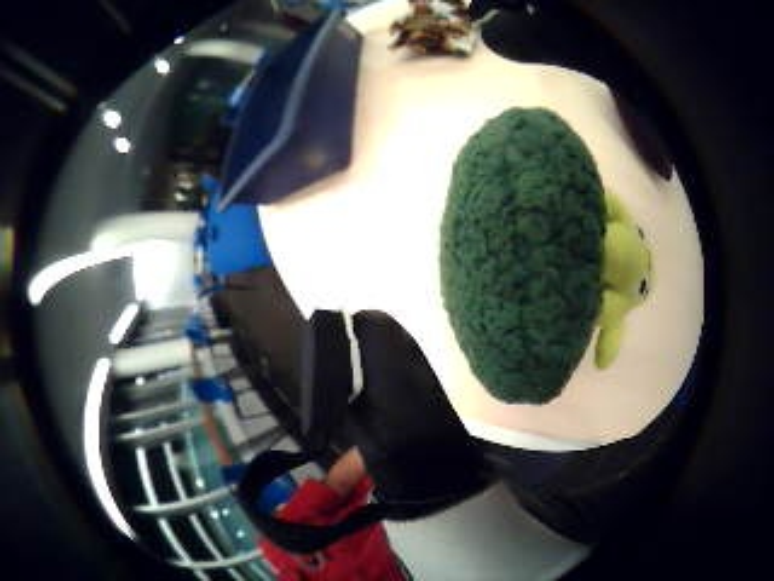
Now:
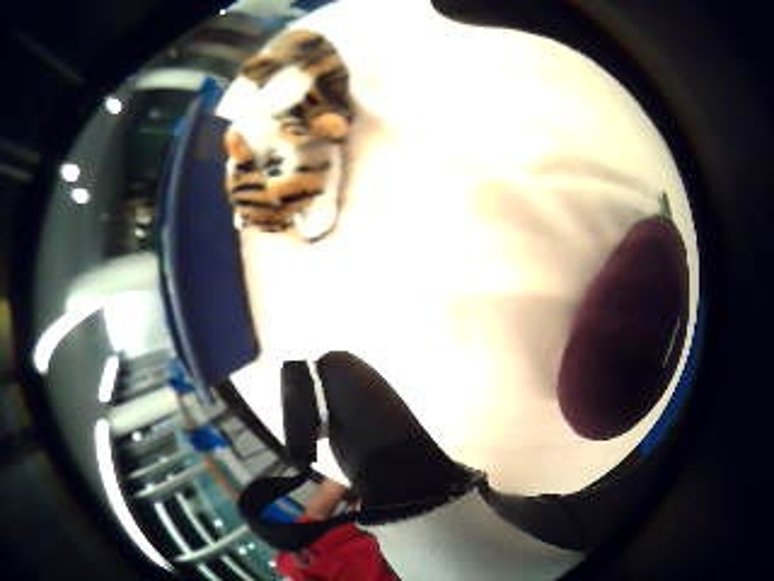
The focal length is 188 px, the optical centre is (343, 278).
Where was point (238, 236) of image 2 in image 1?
[354, 68]
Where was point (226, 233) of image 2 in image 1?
[348, 58]
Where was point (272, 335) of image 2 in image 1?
[383, 127]
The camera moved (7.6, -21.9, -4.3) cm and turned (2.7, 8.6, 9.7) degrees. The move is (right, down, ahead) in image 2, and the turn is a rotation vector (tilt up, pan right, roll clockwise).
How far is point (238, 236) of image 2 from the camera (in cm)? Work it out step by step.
In image 1: (354, 68)
Lens distortion: too large to triangulate
Estimated depth ≈ 21.4 cm
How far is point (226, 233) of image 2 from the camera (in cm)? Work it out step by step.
In image 1: (348, 58)
Lens distortion: too large to triangulate
Estimated depth ≈ 19.7 cm
